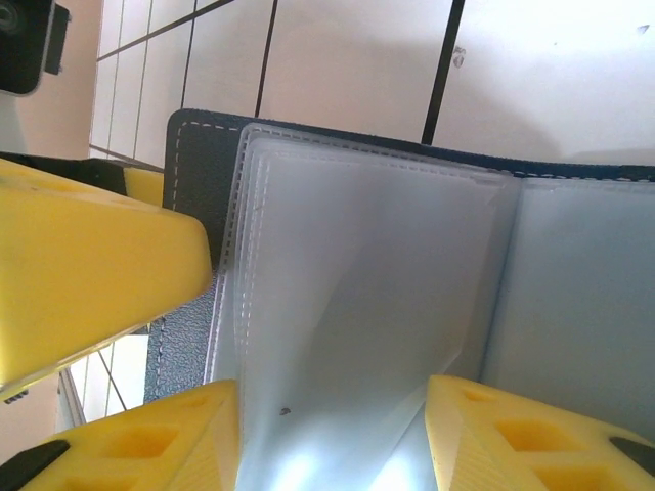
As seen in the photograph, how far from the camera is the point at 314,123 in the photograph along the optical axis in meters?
0.15

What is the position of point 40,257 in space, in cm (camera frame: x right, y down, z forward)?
(-4.6, 0.1, 6.4)

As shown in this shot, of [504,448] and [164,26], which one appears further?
[164,26]

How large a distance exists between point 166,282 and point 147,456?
3.1 centimetres

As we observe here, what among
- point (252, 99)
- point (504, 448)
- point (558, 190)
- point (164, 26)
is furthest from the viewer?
point (164, 26)

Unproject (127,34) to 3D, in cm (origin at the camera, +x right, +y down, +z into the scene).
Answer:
(-18.6, -20.1, 37.3)

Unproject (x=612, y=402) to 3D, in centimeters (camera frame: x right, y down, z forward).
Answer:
(5.6, 3.0, 7.8)

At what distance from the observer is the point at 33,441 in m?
0.60

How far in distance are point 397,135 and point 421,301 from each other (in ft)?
0.18

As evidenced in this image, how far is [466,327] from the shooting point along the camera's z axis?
0.10 metres

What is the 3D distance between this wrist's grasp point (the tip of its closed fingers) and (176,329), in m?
0.04

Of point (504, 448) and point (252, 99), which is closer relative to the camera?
point (504, 448)

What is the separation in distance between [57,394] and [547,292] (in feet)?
2.38

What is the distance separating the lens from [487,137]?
0.328 ft

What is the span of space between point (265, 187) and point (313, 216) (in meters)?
0.01

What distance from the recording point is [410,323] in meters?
0.09

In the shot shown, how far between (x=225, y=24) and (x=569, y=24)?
18.2 centimetres

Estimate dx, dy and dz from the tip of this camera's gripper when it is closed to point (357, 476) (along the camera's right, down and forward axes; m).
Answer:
(0.006, 0.024, 0.011)

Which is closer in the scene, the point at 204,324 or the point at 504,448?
the point at 504,448

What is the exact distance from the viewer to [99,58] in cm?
46.6

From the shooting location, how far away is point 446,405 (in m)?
0.08

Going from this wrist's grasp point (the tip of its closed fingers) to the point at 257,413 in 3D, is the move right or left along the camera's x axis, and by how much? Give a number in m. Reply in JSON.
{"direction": "left", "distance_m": 0.018}

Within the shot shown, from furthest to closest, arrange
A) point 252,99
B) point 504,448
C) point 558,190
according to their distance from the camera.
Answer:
point 252,99 > point 558,190 > point 504,448

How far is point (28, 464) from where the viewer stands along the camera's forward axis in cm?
5.9

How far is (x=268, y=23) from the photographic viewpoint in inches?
7.14

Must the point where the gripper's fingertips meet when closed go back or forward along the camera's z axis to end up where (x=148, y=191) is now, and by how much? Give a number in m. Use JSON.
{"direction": "forward", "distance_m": 0.042}

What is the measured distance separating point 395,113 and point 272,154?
0.06 metres
